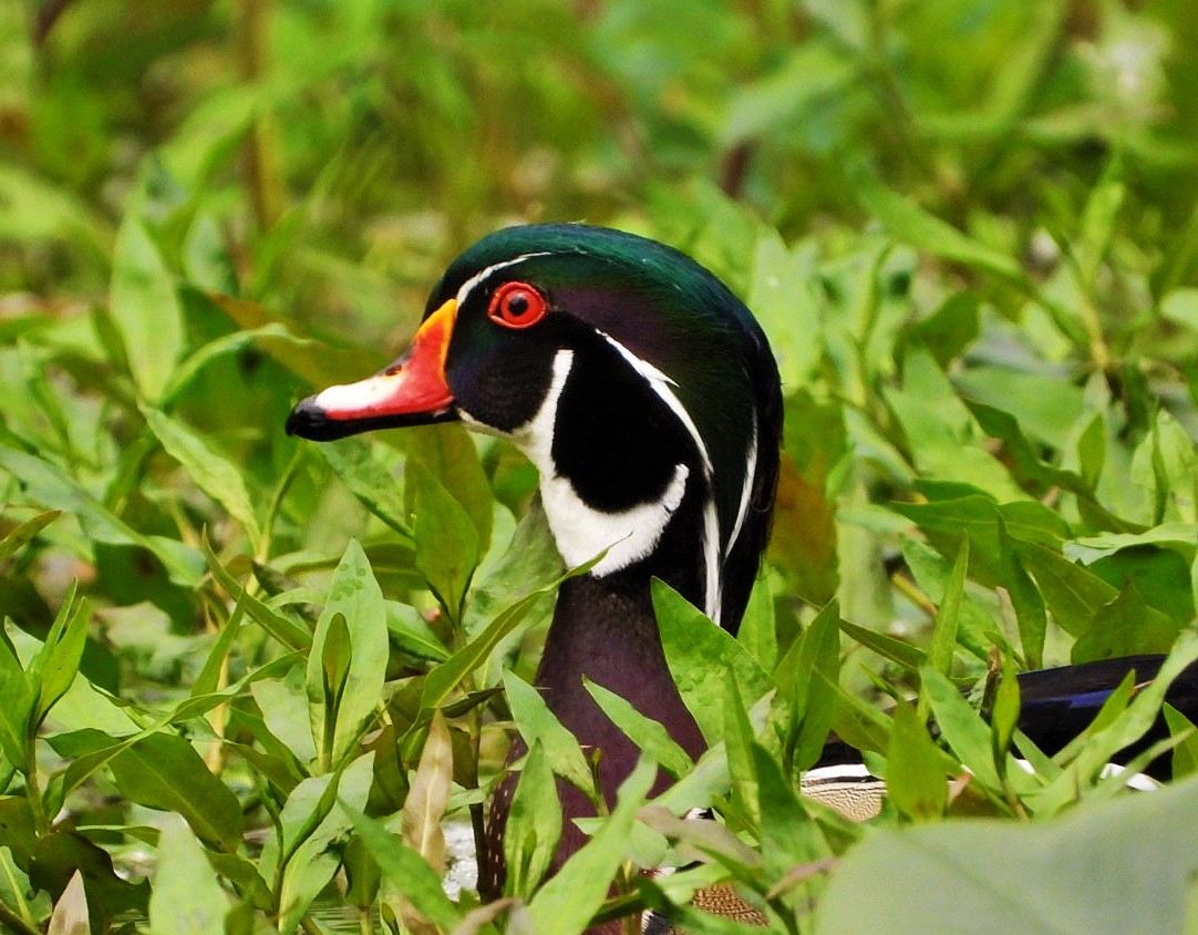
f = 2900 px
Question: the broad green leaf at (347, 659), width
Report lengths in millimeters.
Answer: 15 mm

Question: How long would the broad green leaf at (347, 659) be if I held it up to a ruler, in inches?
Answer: 1.8 in

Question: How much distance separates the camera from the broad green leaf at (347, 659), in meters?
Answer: 0.582 m

